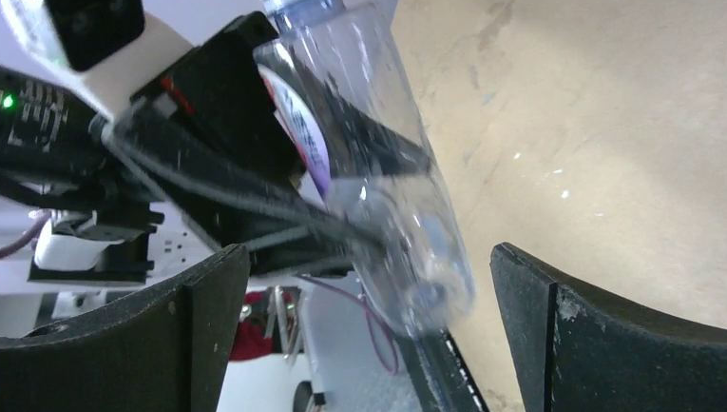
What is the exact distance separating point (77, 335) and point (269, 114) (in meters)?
0.175

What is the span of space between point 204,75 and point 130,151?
5.9 centimetres

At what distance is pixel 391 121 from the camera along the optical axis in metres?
0.160

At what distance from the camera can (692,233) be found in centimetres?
24.9

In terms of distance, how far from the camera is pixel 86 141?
8.75 inches

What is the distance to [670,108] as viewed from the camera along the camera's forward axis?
0.264 meters

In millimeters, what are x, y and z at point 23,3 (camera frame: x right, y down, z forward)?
(-124, -74, 151)

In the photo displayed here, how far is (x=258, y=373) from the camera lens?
92.64 inches

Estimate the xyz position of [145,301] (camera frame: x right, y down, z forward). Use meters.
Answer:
(-0.048, 0.021, 0.091)

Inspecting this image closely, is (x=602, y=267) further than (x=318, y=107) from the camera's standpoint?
Yes

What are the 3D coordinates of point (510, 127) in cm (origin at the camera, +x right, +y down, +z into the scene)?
(14.9, -7.9, 41.0)

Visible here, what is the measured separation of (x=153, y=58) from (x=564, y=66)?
31.7 cm

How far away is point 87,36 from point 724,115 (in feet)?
1.091

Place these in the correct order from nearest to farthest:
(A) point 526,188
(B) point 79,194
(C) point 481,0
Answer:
(B) point 79,194, (A) point 526,188, (C) point 481,0

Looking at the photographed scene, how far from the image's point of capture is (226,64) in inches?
8.18

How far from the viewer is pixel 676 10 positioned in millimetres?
263

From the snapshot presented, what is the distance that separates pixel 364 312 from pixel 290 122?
612mm

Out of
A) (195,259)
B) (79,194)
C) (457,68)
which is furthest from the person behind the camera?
(195,259)

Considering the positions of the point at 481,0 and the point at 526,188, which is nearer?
the point at 526,188

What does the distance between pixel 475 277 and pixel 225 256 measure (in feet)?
1.221

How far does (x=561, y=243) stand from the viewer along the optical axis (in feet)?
1.129

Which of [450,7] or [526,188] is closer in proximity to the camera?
[526,188]

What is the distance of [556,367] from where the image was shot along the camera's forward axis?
0.097 metres
